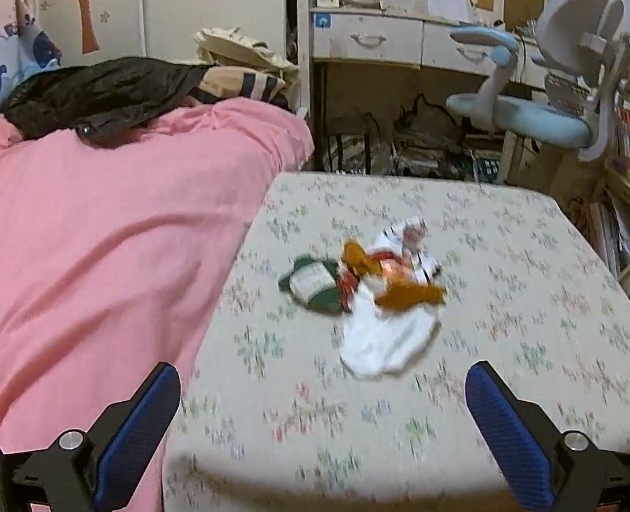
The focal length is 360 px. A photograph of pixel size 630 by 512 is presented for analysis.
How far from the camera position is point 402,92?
5.454 feet

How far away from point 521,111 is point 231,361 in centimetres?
83.1

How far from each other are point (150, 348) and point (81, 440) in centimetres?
20.6

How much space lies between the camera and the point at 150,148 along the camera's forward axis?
0.568 meters

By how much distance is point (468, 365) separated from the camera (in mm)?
273

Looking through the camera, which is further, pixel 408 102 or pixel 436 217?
pixel 408 102

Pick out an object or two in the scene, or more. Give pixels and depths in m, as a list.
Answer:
- green wrapper (312, 284): 0.328 m
- table (543, 261): 0.401 m
- pink bedspread (52, 261): 0.279 m
- small white-and-red packet (410, 238): 0.388 m
- crumpled white tissue (387, 339): 0.283 m
- orange wrapper (407, 295): 0.307 m

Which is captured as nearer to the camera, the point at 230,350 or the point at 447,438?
the point at 447,438

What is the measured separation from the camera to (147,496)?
0.594 feet

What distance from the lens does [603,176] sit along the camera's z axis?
33.76 inches

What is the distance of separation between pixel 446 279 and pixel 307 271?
15.7cm

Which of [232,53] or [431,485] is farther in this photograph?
[232,53]

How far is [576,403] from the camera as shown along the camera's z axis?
0.732ft

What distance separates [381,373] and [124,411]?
22.4 centimetres

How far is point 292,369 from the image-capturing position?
0.274m

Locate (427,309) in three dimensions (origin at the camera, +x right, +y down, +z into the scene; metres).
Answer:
(0.103, 0.049, 0.311)

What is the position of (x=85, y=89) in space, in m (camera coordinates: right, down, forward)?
(-0.683, -0.500, 0.810)

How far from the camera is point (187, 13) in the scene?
41.88 inches
